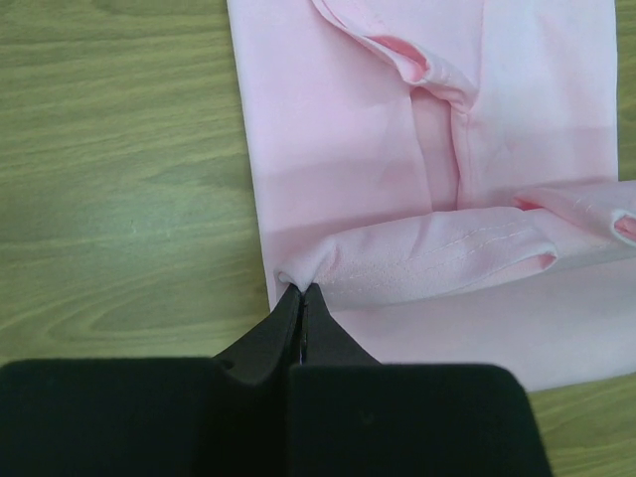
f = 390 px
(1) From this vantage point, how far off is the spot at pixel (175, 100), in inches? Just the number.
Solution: 8.4
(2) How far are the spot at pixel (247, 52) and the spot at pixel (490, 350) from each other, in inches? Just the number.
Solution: 8.8
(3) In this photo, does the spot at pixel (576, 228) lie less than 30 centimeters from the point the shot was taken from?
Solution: yep
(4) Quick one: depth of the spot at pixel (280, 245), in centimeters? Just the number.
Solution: 22.3
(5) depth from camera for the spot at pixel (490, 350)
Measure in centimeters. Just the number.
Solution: 23.9
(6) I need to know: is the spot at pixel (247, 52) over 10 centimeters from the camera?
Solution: yep
